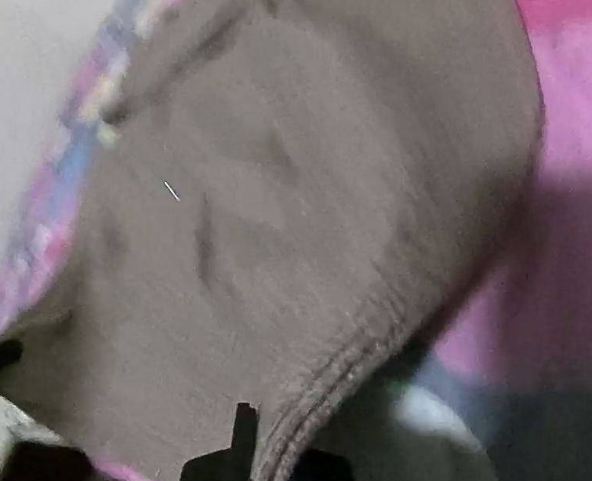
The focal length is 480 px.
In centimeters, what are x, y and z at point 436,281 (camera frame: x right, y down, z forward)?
(4.3, 1.2, 14.3)

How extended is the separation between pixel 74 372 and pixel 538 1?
1.111 ft

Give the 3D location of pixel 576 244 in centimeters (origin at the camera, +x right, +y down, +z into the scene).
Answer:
(7.9, -0.1, 11.9)

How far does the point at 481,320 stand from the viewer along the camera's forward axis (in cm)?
13.5

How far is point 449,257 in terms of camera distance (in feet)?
0.474

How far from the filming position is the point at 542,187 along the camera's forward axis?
5.34 inches

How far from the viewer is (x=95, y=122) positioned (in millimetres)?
676

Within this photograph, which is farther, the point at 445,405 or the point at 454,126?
the point at 454,126

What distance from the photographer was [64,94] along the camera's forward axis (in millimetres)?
1279

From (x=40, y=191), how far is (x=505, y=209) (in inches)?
35.98

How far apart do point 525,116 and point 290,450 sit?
0.434 feet

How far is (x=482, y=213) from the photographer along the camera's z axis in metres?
0.147

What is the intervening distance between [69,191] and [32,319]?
1.052ft

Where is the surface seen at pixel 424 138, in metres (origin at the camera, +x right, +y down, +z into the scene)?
(0.046, -0.037, 0.167)

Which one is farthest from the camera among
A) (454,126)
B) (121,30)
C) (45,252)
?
(121,30)

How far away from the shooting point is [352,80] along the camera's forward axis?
0.664 ft

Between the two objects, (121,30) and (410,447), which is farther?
(121,30)

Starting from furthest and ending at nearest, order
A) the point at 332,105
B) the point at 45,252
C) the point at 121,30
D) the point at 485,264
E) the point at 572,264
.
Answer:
the point at 121,30 → the point at 45,252 → the point at 332,105 → the point at 485,264 → the point at 572,264

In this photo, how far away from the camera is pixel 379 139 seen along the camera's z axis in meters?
0.176

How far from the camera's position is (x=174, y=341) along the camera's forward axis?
0.773 ft

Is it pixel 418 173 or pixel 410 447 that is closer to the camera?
pixel 410 447

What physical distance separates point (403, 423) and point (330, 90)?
0.146 m

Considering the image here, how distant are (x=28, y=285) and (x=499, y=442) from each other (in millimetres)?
669
